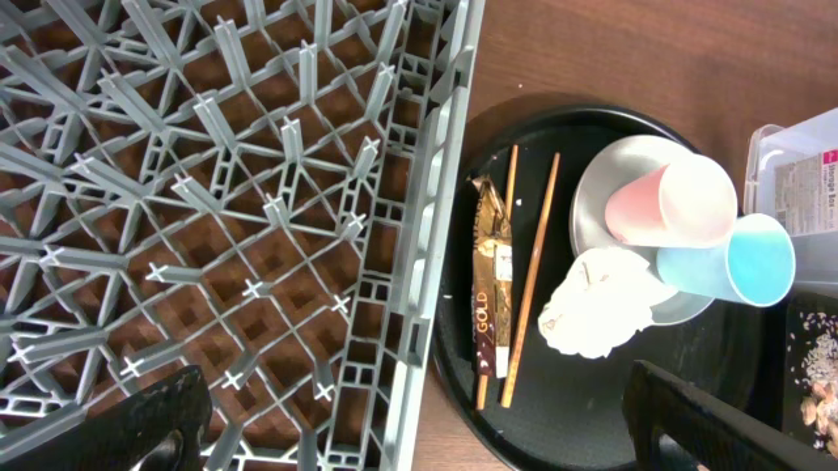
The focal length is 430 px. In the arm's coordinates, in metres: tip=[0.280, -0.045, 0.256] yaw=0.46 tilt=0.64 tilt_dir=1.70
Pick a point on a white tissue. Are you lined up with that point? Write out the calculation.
White tissue: pixel (595, 313)
Spot straight below the gripper: (341, 323)
Error right in the picture ≈ 0.203 m
Error up in the picture ≈ 0.010 m
Picture right, in the arm's axes = (cos(yaw), sin(yaw)) = (cos(0.46), sin(0.46)) = (0.896, 0.444)
Picture up, in the arm's axes = (-sin(yaw), cos(yaw)) = (-0.444, 0.896)
Move = error right × picture right + error up × picture up = 0.203 × (0.896, 0.444) + 0.010 × (-0.444, 0.896) = (0.177, 0.099) m
Goal = tip + move = (0.280, -0.045) + (0.177, 0.099) = (0.457, 0.054) m
Distance to move = √(0.177² + 0.099²) = 0.203 m
Lined up (within 0.02 m)? 0.203 ≥ 0.02, so no
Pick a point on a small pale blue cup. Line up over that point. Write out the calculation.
Small pale blue cup: pixel (740, 272)
Spot straight below the gripper: (341, 323)
Error right in the picture ≈ 0.331 m
Error up in the picture ≈ 0.045 m
Picture right, in the arm's axes = (cos(yaw), sin(yaw)) = (cos(0.46), sin(0.46)) = (0.896, 0.444)
Picture up, in the arm's axes = (-sin(yaw), cos(yaw)) = (-0.444, 0.896)
Move = error right × picture right + error up × picture up = 0.331 × (0.896, 0.444) + 0.045 × (-0.444, 0.896) = (0.277, 0.187) m
Goal = tip + move = (0.280, -0.045) + (0.277, 0.187) = (0.557, 0.142) m
Distance to move = √(0.277² + 0.187²) = 0.334 m
Lined up already (within 0.02 m)? 0.334 ≥ 0.02, so no
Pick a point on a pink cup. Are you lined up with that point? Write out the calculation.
Pink cup: pixel (671, 209)
Spot straight below the gripper: (341, 323)
Error right in the picture ≈ 0.249 m
Error up in the picture ≈ 0.092 m
Picture right, in the arm's axes = (cos(yaw), sin(yaw)) = (cos(0.46), sin(0.46)) = (0.896, 0.444)
Picture up, in the arm's axes = (-sin(yaw), cos(yaw)) = (-0.444, 0.896)
Move = error right × picture right + error up × picture up = 0.249 × (0.896, 0.444) + 0.092 × (-0.444, 0.896) = (0.182, 0.193) m
Goal = tip + move = (0.280, -0.045) + (0.182, 0.193) = (0.462, 0.148) m
Distance to move = √(0.182² + 0.193²) = 0.265 m
Lined up (within 0.02 m)? 0.265 ≥ 0.02, so no
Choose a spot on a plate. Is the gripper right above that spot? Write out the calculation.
Plate: pixel (638, 155)
Spot straight below the gripper: (341, 323)
Error right in the picture ≈ 0.282 m
Error up in the picture ≈ 0.163 m
Picture right, in the arm's axes = (cos(yaw), sin(yaw)) = (cos(0.46), sin(0.46)) = (0.896, 0.444)
Picture up, in the arm's axes = (-sin(yaw), cos(yaw)) = (-0.444, 0.896)
Move = error right × picture right + error up × picture up = 0.282 × (0.896, 0.444) + 0.163 × (-0.444, 0.896) = (0.180, 0.271) m
Goal = tip + move = (0.280, -0.045) + (0.180, 0.271) = (0.460, 0.226) m
Distance to move = √(0.180² + 0.271²) = 0.325 m
Lined up (within 0.02 m)? 0.325 ≥ 0.02, so no
